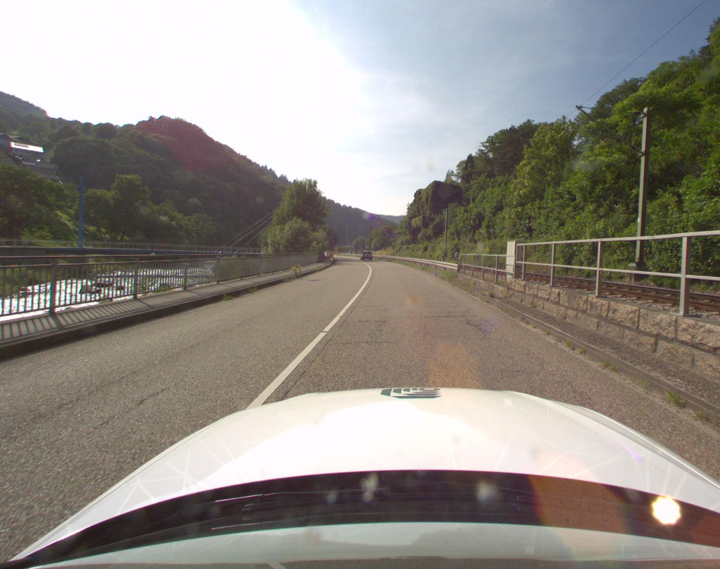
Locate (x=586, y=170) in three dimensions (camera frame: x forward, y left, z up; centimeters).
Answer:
(2218, -1535, 754)

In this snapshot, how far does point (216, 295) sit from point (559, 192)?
28.0m

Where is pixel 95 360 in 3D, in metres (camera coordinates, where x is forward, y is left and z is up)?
(5.83, 3.72, -1.03)

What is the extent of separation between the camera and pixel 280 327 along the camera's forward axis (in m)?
7.91

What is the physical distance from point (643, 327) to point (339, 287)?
41.6 ft

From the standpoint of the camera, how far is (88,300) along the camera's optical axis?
9470 millimetres

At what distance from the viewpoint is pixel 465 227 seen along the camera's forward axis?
46.8 m

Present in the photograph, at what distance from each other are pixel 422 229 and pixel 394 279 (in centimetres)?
5269

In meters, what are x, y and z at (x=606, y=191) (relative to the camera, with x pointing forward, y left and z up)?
(22.79, -17.22, 6.34)

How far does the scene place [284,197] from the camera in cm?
6956

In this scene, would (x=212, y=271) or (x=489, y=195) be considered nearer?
(x=212, y=271)

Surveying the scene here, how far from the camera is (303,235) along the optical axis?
4861 cm

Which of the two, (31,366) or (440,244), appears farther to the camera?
(440,244)

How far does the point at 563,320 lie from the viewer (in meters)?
6.96

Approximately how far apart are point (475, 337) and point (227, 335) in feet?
15.1

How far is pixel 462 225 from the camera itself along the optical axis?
158 ft

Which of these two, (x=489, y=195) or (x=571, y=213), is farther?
(x=489, y=195)

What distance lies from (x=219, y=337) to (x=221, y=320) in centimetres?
192

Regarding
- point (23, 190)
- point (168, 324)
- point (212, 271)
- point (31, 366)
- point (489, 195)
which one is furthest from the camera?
point (23, 190)

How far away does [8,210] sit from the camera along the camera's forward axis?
266ft

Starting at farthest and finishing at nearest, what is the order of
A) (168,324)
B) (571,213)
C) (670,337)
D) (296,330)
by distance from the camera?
(571,213)
(168,324)
(296,330)
(670,337)

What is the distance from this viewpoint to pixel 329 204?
78.8 m

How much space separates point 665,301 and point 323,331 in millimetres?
8367
